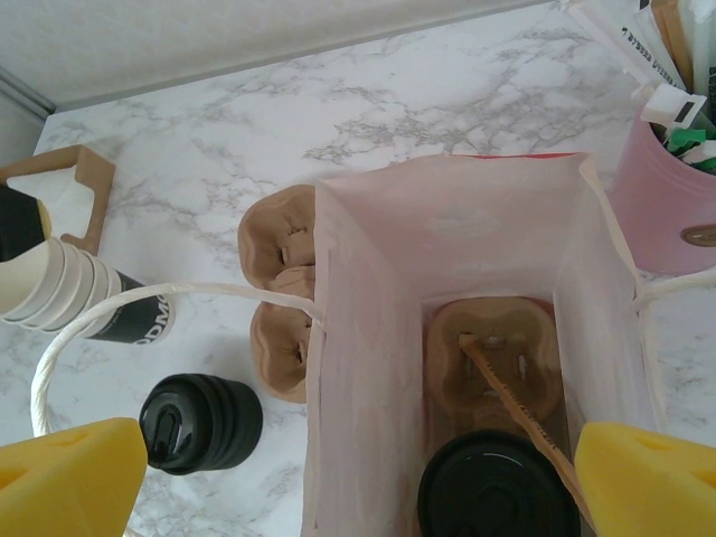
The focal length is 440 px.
> What is the Euclidean distance from the gripper fingertips to the bag at x=423, y=234?
[A] 635 millimeters [B] 170 millimeters [C] 329 millimeters [D] 88 millimeters
B
